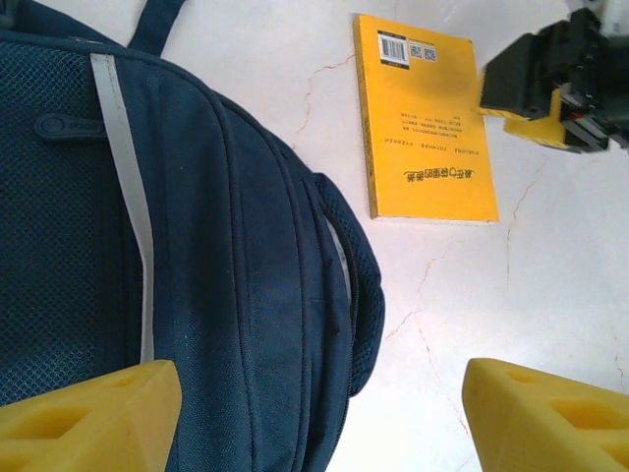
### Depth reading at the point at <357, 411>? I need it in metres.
0.304 meters.

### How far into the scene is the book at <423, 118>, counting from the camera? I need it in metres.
0.382 meters.

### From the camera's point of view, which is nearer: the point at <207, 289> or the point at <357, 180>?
The point at <207, 289>.

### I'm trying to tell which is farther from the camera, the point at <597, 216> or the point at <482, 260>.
The point at <597, 216>.

